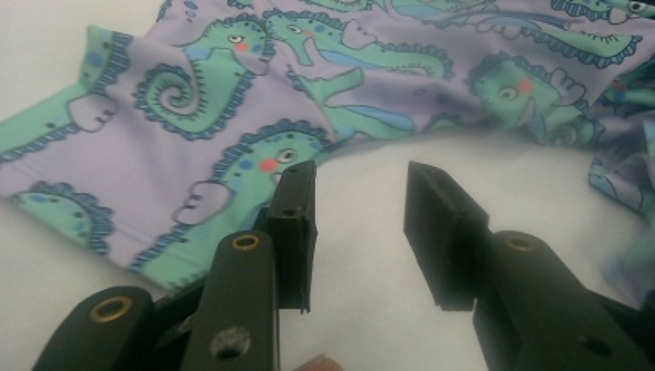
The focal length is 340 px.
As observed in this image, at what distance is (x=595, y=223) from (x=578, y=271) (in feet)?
0.114

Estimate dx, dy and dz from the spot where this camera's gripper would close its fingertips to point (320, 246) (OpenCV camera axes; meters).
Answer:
(-0.013, 0.023, 0.027)

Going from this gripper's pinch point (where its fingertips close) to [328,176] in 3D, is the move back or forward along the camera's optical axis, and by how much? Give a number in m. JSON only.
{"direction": "forward", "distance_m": 0.048}

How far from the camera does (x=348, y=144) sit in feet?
0.573

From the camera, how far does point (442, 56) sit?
21.4 centimetres

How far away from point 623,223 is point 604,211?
0.40 inches

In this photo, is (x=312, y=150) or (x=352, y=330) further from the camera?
(x=312, y=150)

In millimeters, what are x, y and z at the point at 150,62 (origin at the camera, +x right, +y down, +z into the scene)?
(-92, -64, 172)

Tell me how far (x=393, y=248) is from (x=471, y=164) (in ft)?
0.234

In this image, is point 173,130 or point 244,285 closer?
point 244,285

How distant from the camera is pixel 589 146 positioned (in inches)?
7.93

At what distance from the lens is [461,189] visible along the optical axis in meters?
0.084

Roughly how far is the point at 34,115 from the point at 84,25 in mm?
74

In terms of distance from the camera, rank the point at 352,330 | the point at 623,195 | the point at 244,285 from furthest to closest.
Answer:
1. the point at 623,195
2. the point at 352,330
3. the point at 244,285

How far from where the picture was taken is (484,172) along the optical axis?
17.7 cm

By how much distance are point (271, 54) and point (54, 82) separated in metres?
0.110

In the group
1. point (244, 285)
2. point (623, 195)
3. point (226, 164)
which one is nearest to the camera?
point (244, 285)

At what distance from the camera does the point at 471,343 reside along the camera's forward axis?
127 mm

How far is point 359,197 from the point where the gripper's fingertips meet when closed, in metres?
0.045

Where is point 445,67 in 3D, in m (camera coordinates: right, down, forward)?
(0.074, -0.075, 0.210)

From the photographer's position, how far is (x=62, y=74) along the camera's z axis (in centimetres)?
16.7

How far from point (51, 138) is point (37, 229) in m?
0.045

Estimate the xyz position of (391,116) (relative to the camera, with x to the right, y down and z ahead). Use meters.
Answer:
(0.035, -0.038, 0.185)

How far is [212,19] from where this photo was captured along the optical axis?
21.4 cm

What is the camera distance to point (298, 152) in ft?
0.542

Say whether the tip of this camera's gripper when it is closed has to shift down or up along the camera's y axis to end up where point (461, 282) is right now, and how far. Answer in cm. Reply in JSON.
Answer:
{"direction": "down", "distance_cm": 2.1}
